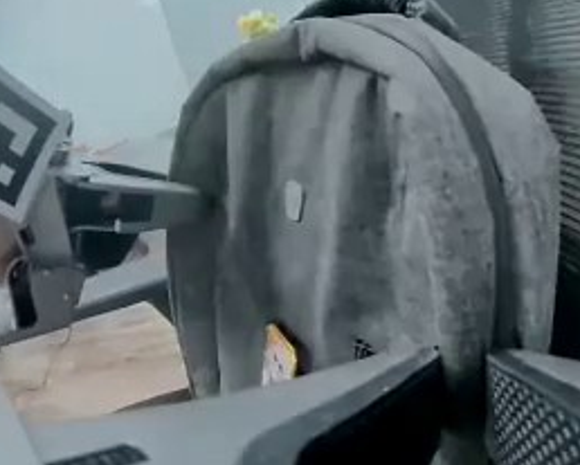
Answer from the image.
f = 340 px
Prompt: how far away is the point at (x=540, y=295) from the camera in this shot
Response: 9.3 centimetres.

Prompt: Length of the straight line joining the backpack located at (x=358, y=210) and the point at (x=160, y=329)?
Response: 168.8 centimetres.

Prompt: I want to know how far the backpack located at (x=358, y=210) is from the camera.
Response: 14.5 centimetres.

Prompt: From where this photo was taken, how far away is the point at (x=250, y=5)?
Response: 210.2 centimetres.

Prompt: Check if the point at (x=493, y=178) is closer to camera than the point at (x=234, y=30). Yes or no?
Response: Yes.

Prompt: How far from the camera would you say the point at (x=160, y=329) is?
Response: 165.4 centimetres.

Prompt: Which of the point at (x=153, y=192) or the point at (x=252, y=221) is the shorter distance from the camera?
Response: The point at (x=252, y=221).

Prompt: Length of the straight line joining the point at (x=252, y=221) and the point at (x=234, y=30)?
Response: 240.5 centimetres.

